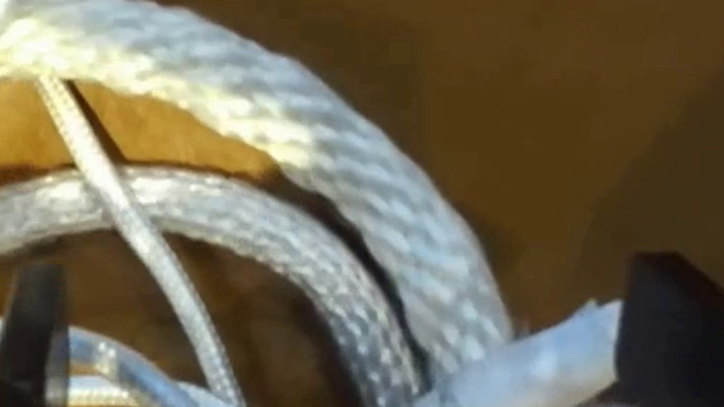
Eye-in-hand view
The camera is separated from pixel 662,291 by 6.4 inches.
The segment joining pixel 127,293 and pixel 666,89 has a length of 4.5 inches.
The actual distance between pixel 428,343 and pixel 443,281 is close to 0.6 inches.
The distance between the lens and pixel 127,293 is 8.4 inches.
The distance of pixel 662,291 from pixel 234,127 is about 3.2 inches.
